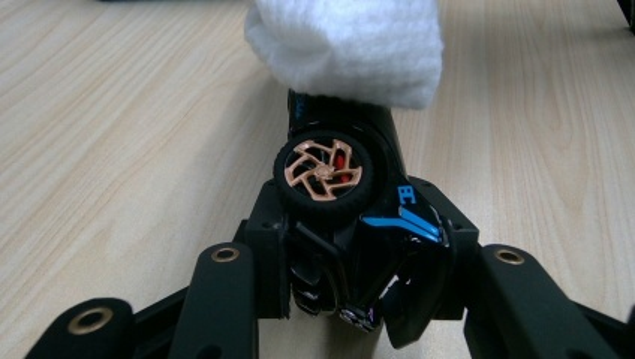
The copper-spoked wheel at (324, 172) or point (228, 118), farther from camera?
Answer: Point (228, 118).
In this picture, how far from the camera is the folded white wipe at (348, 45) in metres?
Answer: Around 0.063 meters.
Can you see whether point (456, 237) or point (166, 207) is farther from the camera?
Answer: Point (166, 207).
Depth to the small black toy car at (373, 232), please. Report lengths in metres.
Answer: Around 0.073 meters.
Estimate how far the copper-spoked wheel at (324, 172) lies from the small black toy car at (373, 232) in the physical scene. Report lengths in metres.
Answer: Around 0.018 meters.
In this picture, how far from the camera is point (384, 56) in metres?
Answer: Around 0.067 meters.
